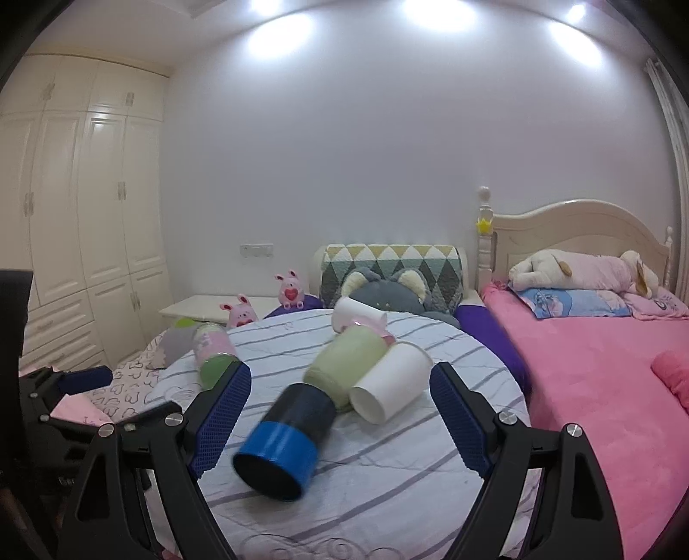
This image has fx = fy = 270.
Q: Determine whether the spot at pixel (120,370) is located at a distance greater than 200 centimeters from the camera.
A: no
